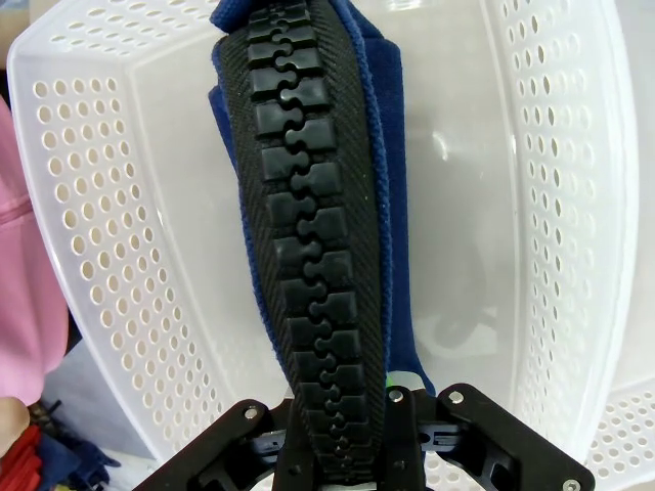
Query: How far back from the lens is point (516, 192)?
[1] 3.1 inches [2] 6.4 inches
Result: [2] 6.4 inches
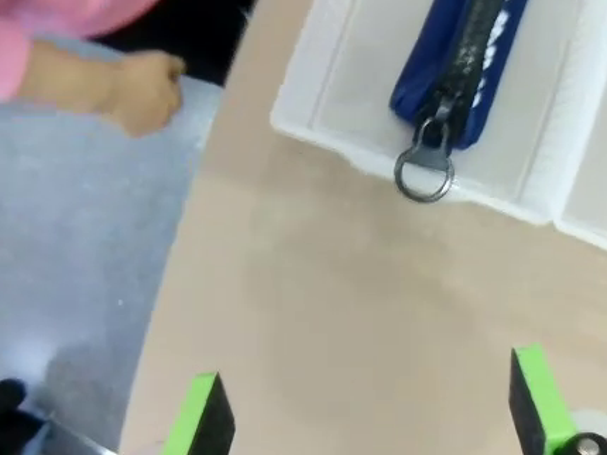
Query: How far back from the lens is point (563, 61)?
[1] 29.8 inches [2] 15.2 inches
Result: [2] 15.2 inches
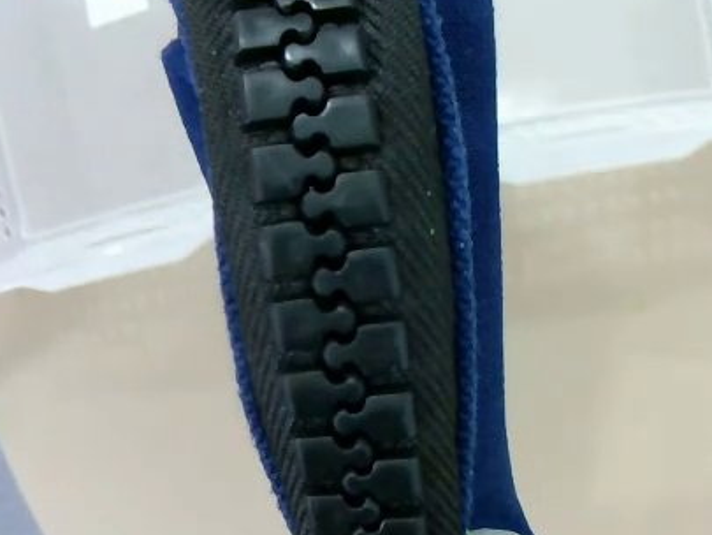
Query: How far back from the lens is point (554, 312)?
[1] 6.4 inches [2] 13.2 inches [3] 27.5 inches
Result: [2] 13.2 inches
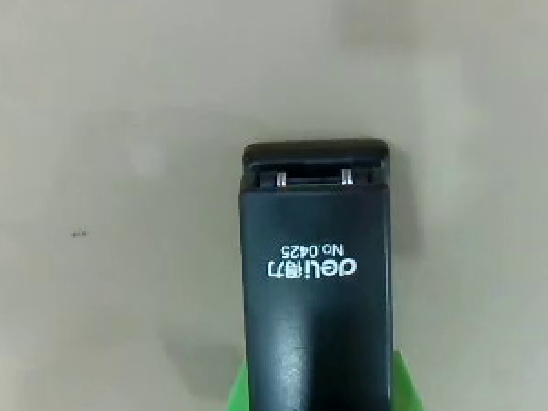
Query: How far back from the lens is point (26, 55)?
[1] 5.9 inches [2] 12.1 inches [3] 24.8 inches [4] 50.9 inches
Result: [1] 5.9 inches
